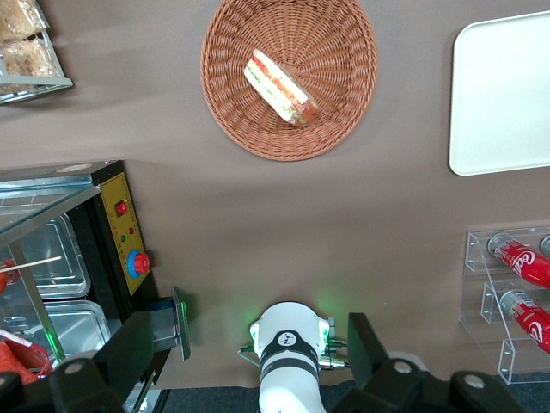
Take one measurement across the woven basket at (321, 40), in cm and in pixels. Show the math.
Real size ≈ 29.0 cm
Edges: (201, 80), (375, 80)
Size in pixels = 375 - 201 = 174 px
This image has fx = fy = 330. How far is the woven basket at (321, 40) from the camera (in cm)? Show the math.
Distance = focal length × real size / size in pixels = 330 × 29.0 / 174 = 55.0 cm
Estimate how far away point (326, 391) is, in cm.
85.4
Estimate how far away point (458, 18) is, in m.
0.558
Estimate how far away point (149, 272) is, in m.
0.764
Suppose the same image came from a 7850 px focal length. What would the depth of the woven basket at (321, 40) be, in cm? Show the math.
Distance = focal length × real size / size in pixels = 7850 × 29.0 / 174 = 1308.3 cm
